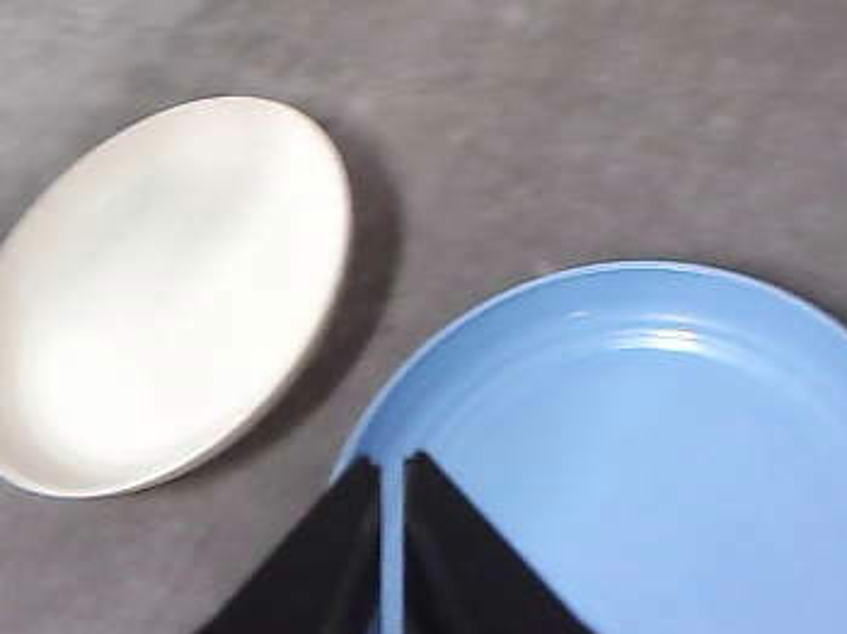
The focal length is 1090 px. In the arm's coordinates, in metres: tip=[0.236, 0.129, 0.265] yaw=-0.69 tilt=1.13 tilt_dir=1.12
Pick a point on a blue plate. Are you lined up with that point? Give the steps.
Blue plate: pixel (683, 497)
Where the gripper would land if lowered vertically: below the picture
Offset right in the picture ≈ -0.009 m
Offset up in the picture ≈ 0.105 m
Picture right, in the arm's axes = (cos(yaw), sin(yaw)) = (cos(-0.69), sin(-0.69)) = (0.771, -0.637)
Picture up, in the arm's axes = (-sin(yaw), cos(yaw)) = (0.637, 0.771)
Move = offset right × picture right + offset up × picture up = -0.009 × (0.771, -0.637) + 0.105 × (0.637, 0.771) = (0.060, 0.087) m
Target = tip + move = (0.236, 0.129) + (0.060, 0.087) = (0.296, 0.216) m
Length of the move = √(0.060² + 0.087²) = 0.106 m
Lined up (within 0.02 m)? 0.106 ≥ 0.02, so no
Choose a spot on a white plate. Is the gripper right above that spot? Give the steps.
White plate: pixel (156, 294)
Where the gripper would land if lowered vertically: below the picture
Offset right in the picture ≈ -0.227 m
Offset up in the picture ≈ 0.247 m
Picture right, in the arm's axes = (cos(yaw), sin(yaw)) = (cos(-0.69), sin(-0.69)) = (0.771, -0.637)
Picture up, in the arm's axes = (-sin(yaw), cos(yaw)) = (0.637, 0.771)
Move = offset right × picture right + offset up × picture up = -0.227 × (0.771, -0.637) + 0.247 × (0.637, 0.771) = (-0.018, 0.335) m
Target = tip + move = (0.236, 0.129) + (-0.018, 0.335) = (0.218, 0.464) m
Length of the move = √((-0.018)² + 0.335²) = 0.335 m
Lined up (within 0.02 m)? 0.335 ≥ 0.02, so no
